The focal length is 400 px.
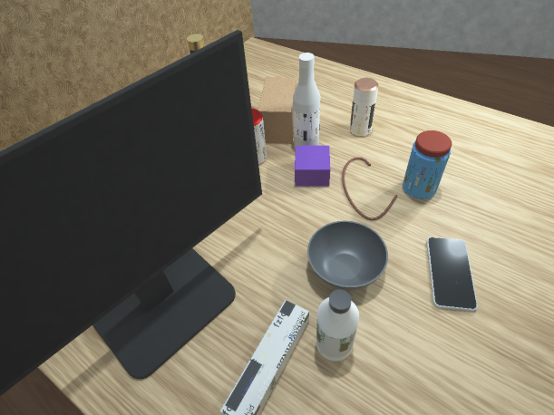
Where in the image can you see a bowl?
[347, 255]

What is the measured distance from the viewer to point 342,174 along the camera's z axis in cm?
90.0

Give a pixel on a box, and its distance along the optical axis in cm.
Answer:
(312, 166), 85.4 cm

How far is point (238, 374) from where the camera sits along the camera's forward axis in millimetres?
632

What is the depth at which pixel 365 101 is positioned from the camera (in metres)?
0.902

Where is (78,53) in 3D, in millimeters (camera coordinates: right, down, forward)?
(-436, -337, 878)

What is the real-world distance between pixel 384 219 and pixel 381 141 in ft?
0.790

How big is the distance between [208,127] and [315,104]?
0.362 m

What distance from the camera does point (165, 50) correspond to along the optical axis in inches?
42.11

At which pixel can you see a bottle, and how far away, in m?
(336, 325), 0.553 m

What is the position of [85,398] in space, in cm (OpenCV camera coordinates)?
(-29.9, 29.9, 62.1)

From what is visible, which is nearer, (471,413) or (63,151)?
(63,151)

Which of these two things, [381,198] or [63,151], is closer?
[63,151]

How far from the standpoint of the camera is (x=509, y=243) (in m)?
0.763

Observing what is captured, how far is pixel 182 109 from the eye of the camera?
1.670 feet

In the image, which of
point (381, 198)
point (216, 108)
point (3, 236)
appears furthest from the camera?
point (381, 198)

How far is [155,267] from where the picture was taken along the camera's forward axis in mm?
634

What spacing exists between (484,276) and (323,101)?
60.6 cm

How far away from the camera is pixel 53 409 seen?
1.478 m

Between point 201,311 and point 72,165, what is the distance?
14.03 inches
